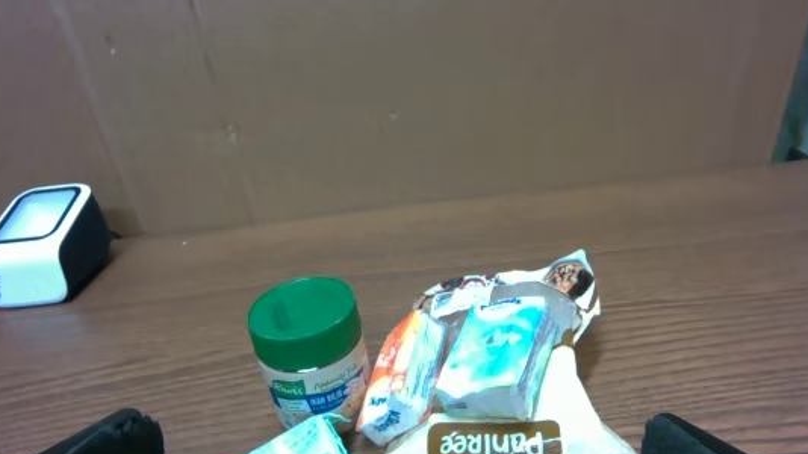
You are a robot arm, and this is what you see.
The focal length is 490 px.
Q1. Give an estimate of the overall length of the green-lidded jar.
A1. 3.3 inches end to end.

Q2. Quick check: width of the green-lidded jar?
A2. 2.4 inches wide.

